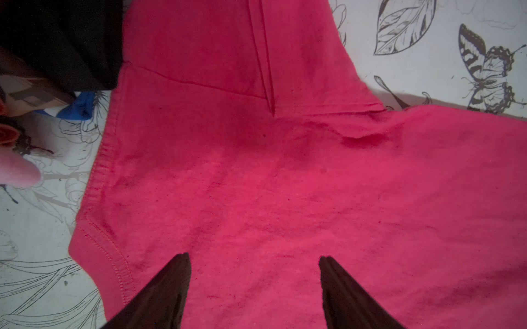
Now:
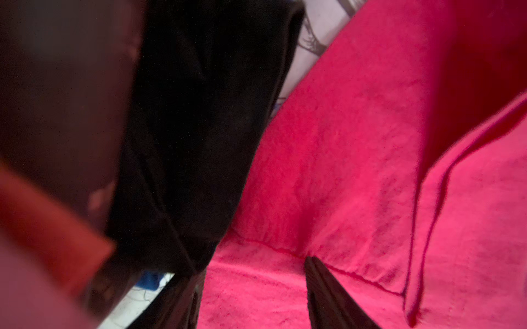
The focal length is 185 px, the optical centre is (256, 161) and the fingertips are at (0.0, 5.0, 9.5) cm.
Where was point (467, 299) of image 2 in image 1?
[300, 81]
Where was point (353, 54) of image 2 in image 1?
out of view
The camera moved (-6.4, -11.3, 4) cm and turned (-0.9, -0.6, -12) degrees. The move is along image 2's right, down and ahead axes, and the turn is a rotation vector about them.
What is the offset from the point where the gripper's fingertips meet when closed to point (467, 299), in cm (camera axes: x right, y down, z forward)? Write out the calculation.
Same point in image 1: (300, 81)
Lens distortion: small
With the camera's turn undone = (300, 81) rotated by (0.9, 0.6, 12) degrees = (318, 89)
Parallax in y = 89 - 299 = -210 px
Pixels from centre = 89 - 161 = -72 px
Depth = (focal length * move down - pixels from centre * move ahead) / parallax = (185 * (-11.3) - (-72) * 4) / (-210) = (-2090.5 - (-288)) / (-210) = -1802.5 / (-210) = 8.6 cm
Right of the camera: about 9.8 cm
Down from the camera: about 6.0 cm
Offset = (right, down, depth) - fingertips = (9.8, 6.0, 8.6) - (0.0, 5.0, 9.5) = (9.8, 1.0, -0.9) cm
Would closing now pinch that exact spot? no
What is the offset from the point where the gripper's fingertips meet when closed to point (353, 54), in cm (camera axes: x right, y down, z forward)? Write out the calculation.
Same point in image 1: out of view, so can't triangulate
Estimated depth: about 8.6 cm
Right of the camera: about 4.6 cm
Down from the camera: about -4.7 cm
Offset = (right, down, depth) - fingertips = (4.6, -4.7, 8.6) - (0.0, 5.0, 9.5) = (4.6, -9.7, -0.9) cm
Would closing now pinch that exact spot? no
